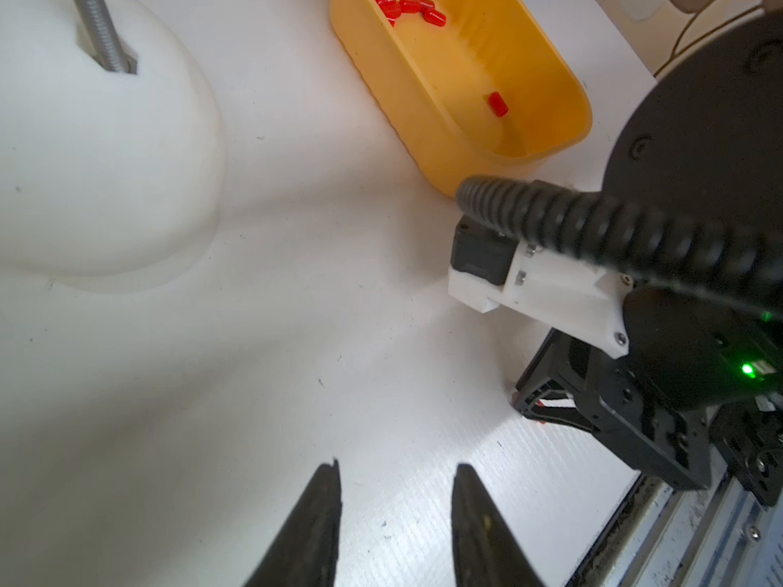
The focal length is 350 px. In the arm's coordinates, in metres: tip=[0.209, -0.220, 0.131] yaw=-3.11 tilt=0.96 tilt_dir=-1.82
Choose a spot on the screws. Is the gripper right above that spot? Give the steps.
Screws: pixel (100, 27)
Spot straight below the gripper: (321, 470)
Error right in the image ~ -0.102 m
Error up in the image ~ 0.121 m
Image right, in the arm's axes = (cos(yaw), sin(yaw)) = (cos(-3.11), sin(-3.11)) = (-1.000, -0.032)
Image up, in the arm's axes = (-sin(yaw), cos(yaw)) = (0.032, -1.000)
Move = error right * image right + error up * image up = -0.102 * (-1.000, -0.032) + 0.121 * (0.032, -1.000) = (0.106, -0.118) m
New position = tip + move = (0.209, -0.220) + (0.106, -0.118) = (0.315, -0.338) m
Length of the move = sqrt(0.106**2 + (-0.118)**2) = 0.159 m
Lined up (within 0.02 m)? 0.159 >= 0.02, so no
